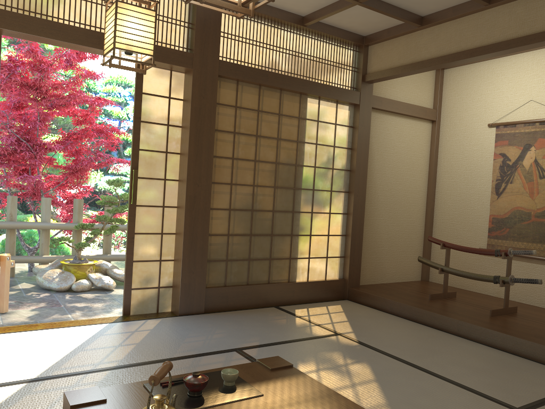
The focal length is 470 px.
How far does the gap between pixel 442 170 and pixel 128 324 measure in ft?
14.0

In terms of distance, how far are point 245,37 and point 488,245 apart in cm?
360

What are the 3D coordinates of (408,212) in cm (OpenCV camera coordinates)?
(173, 11, 601)

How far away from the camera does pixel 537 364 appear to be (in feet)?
11.6

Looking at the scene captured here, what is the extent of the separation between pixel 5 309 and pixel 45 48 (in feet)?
22.0

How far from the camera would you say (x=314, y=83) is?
498 cm

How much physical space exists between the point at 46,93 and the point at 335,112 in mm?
3732

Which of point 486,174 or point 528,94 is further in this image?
point 486,174

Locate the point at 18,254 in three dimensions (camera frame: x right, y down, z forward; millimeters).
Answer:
(-4979, 975, 9247)

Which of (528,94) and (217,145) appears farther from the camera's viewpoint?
(528,94)

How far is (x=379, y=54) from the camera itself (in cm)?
523

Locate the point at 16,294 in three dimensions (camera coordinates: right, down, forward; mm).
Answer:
(-2778, 972, 5116)

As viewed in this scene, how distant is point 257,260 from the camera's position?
4.82 meters

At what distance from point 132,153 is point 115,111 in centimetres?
646

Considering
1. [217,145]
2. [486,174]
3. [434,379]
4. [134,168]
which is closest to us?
[434,379]

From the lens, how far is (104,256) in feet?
21.3

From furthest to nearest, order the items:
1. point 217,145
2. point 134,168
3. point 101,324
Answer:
point 217,145 > point 134,168 > point 101,324

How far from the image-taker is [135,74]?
4.14 metres

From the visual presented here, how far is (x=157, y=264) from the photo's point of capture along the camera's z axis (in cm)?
435

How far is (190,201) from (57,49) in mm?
2787

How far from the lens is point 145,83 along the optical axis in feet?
13.8

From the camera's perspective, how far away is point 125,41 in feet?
8.12

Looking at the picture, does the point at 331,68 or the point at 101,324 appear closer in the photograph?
the point at 101,324
